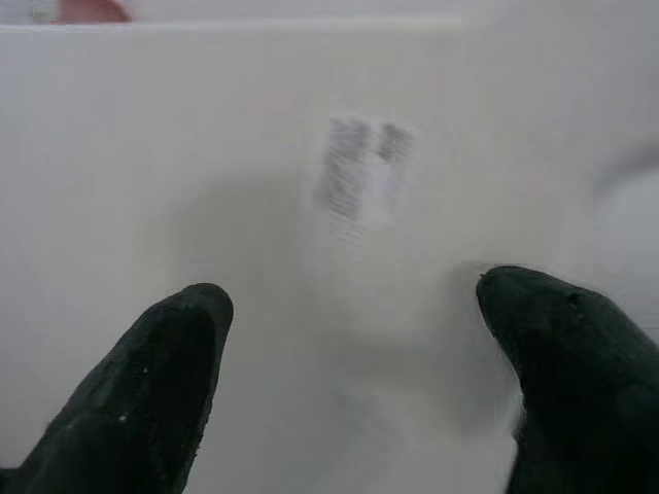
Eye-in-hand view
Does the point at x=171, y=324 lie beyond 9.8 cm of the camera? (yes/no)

No.

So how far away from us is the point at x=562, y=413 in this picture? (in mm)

69

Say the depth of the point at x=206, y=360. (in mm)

83

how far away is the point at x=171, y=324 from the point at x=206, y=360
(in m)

0.012

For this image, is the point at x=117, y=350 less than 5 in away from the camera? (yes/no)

Yes.

